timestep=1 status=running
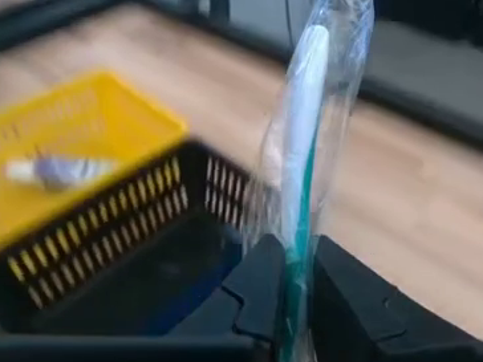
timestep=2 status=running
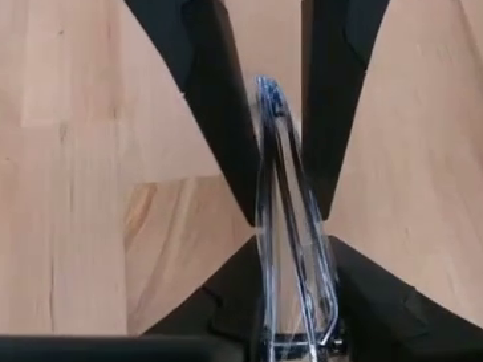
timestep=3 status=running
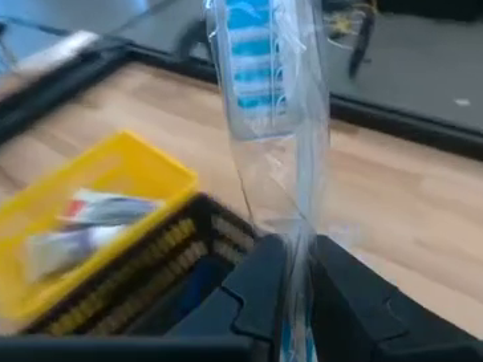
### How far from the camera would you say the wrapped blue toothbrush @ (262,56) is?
10.8 centimetres.

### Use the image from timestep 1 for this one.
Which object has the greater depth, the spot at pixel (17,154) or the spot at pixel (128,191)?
The spot at pixel (17,154).

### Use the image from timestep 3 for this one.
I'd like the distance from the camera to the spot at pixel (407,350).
5.3 centimetres.

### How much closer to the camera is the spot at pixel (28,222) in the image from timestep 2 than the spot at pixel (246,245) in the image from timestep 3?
11.0 centimetres.

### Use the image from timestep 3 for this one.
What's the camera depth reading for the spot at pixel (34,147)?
49.6 centimetres.

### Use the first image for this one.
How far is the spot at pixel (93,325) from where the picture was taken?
25.3 centimetres.

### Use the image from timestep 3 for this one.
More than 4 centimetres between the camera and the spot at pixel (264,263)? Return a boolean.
True

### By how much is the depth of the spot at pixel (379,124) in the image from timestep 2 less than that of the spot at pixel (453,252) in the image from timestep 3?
9.8 centimetres.

